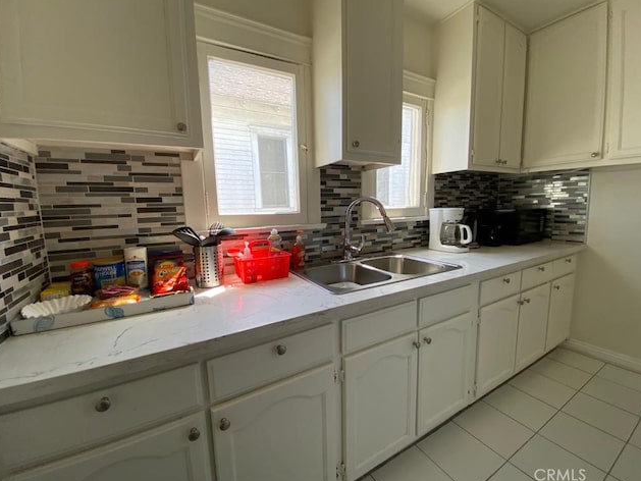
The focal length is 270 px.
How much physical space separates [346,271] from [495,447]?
109 centimetres

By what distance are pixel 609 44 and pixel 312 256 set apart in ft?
7.36

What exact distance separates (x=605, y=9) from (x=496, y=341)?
6.93ft

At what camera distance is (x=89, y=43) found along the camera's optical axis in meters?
0.78

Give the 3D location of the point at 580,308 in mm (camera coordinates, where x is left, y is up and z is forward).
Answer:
(-2008, -524, 2109)

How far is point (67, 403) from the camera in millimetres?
589

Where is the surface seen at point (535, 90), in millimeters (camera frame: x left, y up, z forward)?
(-1570, 1097, 1986)

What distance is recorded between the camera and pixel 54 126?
0.76m

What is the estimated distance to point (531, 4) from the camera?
5.61ft

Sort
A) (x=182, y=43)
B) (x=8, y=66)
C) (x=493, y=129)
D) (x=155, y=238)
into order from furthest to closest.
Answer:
(x=493, y=129)
(x=155, y=238)
(x=182, y=43)
(x=8, y=66)

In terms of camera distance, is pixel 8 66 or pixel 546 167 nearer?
pixel 8 66

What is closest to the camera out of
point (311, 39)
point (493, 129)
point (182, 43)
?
point (182, 43)

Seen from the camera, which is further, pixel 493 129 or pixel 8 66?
pixel 493 129

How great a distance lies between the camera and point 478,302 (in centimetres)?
139

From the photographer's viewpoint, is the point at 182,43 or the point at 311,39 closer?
the point at 182,43

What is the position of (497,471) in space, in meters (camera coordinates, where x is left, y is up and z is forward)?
(-0.77, -1.01, 1.19)

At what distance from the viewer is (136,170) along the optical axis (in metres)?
1.12

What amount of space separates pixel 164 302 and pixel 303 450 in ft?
2.23

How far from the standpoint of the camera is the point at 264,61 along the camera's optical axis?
1375 millimetres

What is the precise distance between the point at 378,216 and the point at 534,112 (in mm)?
1417

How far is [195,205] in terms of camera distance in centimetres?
125

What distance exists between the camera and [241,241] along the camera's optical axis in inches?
54.2

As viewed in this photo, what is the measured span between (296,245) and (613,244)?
2251mm
